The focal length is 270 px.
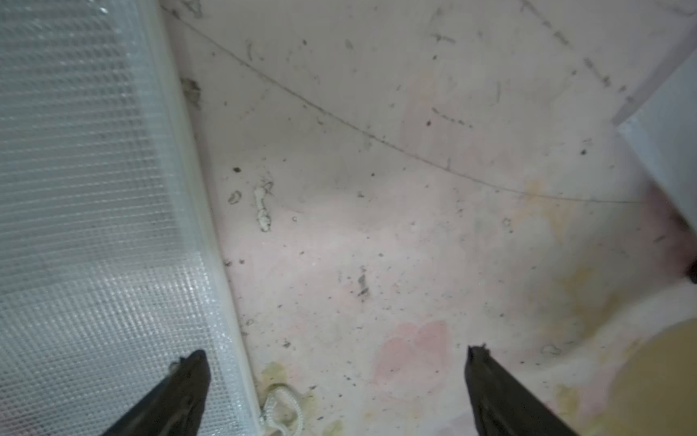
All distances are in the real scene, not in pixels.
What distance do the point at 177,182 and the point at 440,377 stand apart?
18.6cm

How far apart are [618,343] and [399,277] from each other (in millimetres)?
187

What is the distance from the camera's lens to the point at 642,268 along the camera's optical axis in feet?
0.582

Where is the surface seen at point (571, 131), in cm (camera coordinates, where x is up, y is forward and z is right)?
(3.8, 13.0, 10.3)

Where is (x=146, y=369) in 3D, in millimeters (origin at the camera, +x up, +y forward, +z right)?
(-73, 136, -104)

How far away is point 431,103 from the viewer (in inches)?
4.40

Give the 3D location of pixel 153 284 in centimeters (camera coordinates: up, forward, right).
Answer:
(-2.8, 11.8, -8.7)

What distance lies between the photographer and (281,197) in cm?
11.4

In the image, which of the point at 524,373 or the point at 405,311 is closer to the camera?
the point at 405,311

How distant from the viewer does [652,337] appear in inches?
8.29

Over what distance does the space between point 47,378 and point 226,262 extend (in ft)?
0.347

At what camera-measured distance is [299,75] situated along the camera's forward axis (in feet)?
0.321

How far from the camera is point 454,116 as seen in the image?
11.6 cm

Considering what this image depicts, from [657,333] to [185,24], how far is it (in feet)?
1.099

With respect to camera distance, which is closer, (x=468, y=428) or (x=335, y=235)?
(x=335, y=235)

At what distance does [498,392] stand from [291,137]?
4.08 inches

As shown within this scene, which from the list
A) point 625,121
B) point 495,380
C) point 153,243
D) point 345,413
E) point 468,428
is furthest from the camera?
point 468,428

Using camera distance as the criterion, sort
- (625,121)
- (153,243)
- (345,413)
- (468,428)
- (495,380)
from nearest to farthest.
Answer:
(495,380), (153,243), (625,121), (345,413), (468,428)

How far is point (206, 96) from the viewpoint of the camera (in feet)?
0.309

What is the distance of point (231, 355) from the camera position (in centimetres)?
14.3

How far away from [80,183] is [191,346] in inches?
3.35

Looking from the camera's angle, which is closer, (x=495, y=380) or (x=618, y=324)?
(x=495, y=380)

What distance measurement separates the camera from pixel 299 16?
91 mm
